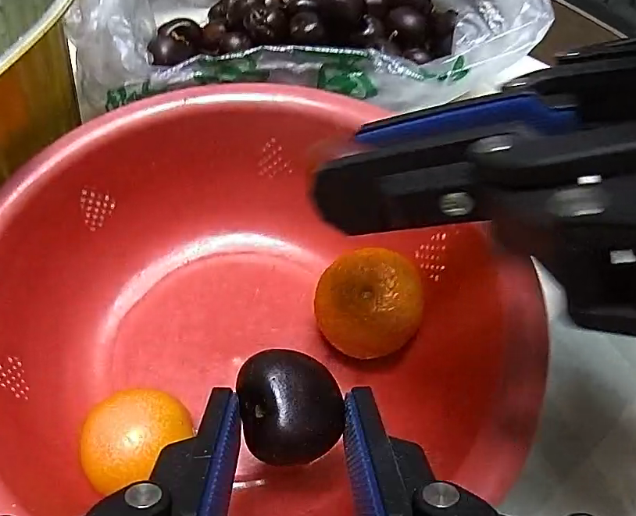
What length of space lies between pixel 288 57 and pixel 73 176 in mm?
103

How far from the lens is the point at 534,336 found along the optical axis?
0.412ft

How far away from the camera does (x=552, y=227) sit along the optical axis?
0.065 m

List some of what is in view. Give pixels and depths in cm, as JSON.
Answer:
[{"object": "red bowl", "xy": [165, 218], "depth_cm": 20.0}, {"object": "dark plum", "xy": [291, 418], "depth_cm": 11.0}]

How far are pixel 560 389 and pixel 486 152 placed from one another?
13.8 cm

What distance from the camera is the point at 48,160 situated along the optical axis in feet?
0.535

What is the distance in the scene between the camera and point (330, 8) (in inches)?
10.30

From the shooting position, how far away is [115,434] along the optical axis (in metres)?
0.123

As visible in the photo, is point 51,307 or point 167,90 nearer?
point 51,307

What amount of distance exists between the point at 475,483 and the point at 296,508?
0.064 metres

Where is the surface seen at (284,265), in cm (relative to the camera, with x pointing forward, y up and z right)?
(20.4, -0.3, -1.4)

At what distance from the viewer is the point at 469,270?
15.5 centimetres

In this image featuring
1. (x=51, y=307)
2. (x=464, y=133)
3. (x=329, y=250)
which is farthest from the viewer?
(x=329, y=250)

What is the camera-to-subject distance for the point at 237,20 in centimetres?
29.2

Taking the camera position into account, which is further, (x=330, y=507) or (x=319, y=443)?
(x=330, y=507)

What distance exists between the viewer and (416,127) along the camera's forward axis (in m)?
0.118

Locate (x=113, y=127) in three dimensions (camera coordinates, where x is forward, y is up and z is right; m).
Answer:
(0.176, 0.053, -0.081)

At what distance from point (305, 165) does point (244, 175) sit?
1.04 inches
